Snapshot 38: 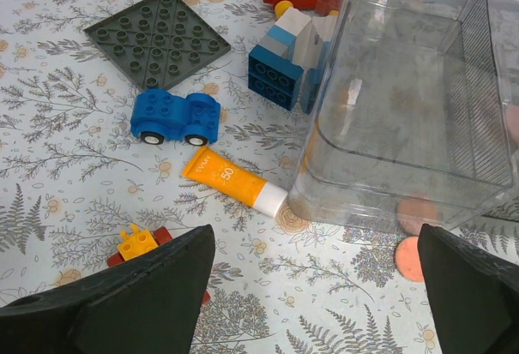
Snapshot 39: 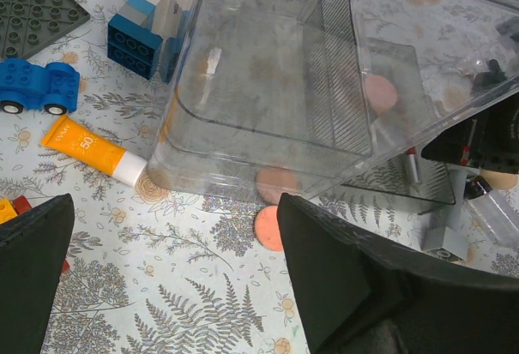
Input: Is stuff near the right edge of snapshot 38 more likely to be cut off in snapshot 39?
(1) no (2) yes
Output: (1)
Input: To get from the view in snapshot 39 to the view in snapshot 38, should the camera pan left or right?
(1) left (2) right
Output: (1)
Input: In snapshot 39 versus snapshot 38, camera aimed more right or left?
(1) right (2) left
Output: (1)
